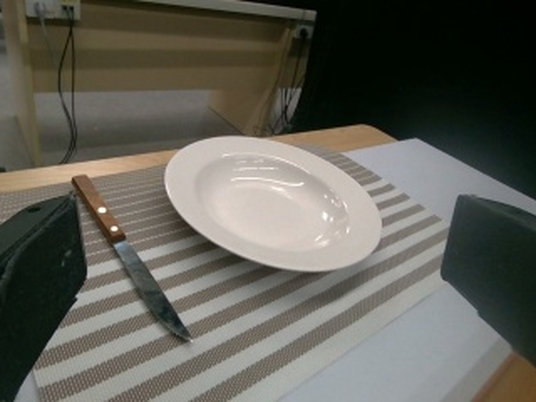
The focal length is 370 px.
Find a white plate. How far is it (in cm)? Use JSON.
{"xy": [265, 198], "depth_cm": 39.0}
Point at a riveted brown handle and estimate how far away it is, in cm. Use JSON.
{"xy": [108, 221], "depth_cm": 30.9}
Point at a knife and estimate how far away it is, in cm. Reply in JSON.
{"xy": [149, 288], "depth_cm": 26.6}
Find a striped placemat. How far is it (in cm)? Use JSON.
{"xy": [275, 322], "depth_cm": 26.8}
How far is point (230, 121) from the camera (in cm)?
230.7
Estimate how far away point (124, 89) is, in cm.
152.5
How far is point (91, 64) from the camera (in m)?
1.39
